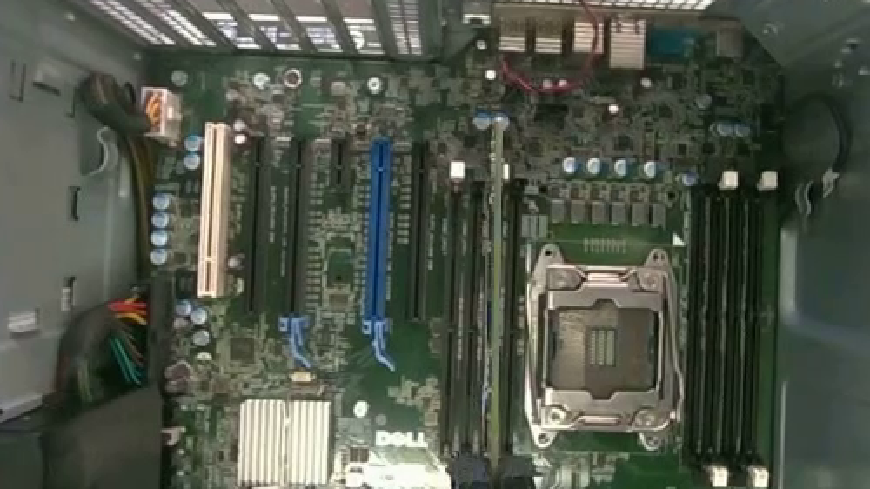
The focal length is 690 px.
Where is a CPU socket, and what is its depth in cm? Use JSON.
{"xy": [601, 357], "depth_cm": 34.8}
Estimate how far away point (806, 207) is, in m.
0.334
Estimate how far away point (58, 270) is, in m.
0.280
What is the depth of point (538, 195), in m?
0.352
